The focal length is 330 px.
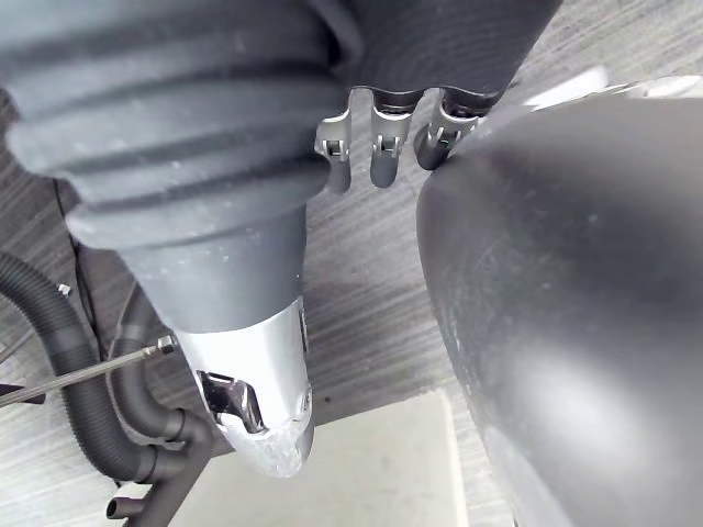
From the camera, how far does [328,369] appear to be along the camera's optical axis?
2.414 feet

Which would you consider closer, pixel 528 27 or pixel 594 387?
pixel 594 387

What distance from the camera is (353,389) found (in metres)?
0.735

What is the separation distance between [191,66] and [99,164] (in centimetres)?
1.7

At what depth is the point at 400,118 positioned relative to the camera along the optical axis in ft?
0.434

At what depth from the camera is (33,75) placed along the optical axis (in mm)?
38

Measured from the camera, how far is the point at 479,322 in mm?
62

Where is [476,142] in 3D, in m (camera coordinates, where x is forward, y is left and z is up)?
(0.086, -0.034, 0.034)

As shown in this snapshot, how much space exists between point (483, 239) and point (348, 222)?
60.0cm

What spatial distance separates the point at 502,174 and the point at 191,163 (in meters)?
0.059

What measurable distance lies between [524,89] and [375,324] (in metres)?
0.483

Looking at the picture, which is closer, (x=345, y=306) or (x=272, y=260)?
(x=272, y=260)

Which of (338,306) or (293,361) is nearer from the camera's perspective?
(293,361)

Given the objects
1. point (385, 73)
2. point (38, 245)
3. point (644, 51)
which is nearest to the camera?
point (385, 73)

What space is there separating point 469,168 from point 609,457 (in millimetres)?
62

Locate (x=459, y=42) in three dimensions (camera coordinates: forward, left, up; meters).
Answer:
(0.074, -0.026, 0.052)

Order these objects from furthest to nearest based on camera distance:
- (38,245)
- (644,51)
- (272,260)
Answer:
(38,245) > (644,51) > (272,260)

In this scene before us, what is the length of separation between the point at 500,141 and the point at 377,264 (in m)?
0.592

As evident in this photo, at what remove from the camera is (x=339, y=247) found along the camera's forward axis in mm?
672

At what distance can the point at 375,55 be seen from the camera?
75 millimetres

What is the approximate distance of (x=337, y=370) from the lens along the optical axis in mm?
732

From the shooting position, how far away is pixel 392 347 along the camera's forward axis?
0.696 metres

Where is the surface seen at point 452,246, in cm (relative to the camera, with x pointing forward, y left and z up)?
(7.6, -2.5, 0.7)
